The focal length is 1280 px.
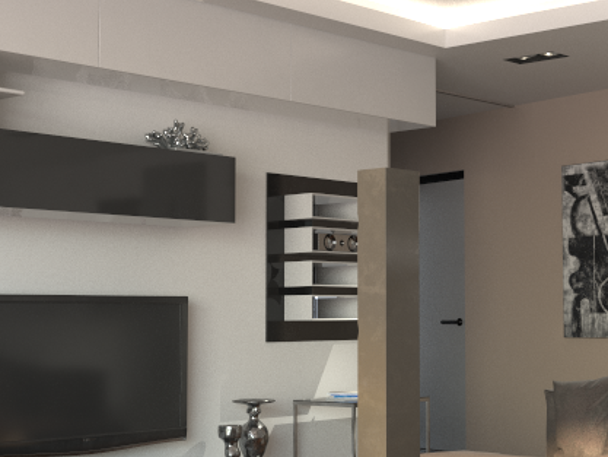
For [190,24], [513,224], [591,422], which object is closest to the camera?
[591,422]

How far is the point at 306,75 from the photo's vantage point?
22.0 feet

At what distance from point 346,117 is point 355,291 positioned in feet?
3.32

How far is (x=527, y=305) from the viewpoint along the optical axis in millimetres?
8849

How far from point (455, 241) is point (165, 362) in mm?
3768

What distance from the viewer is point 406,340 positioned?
7.88 feet

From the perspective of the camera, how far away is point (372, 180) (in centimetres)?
241

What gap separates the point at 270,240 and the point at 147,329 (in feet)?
3.29

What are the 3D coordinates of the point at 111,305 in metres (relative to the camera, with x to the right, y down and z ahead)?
(-0.87, 0.36, 6.10)

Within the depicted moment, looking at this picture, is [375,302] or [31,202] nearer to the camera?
[375,302]

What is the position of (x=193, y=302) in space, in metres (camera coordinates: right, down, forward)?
(-0.54, 0.37, 6.60)

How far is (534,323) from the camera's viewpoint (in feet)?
28.8

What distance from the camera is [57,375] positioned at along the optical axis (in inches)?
232

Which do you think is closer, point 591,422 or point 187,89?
point 591,422

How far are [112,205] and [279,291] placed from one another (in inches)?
55.8

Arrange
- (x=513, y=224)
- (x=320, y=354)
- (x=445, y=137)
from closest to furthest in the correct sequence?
(x=320, y=354)
(x=513, y=224)
(x=445, y=137)

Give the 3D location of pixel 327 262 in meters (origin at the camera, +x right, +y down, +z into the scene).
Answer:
(0.13, 0.18, 6.96)

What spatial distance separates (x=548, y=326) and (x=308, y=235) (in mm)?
2490

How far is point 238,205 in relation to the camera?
684 cm

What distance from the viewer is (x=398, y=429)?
2.38 meters

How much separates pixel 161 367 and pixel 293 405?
96 cm

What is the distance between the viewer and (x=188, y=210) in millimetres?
6125

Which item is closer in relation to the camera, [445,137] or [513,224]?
[513,224]
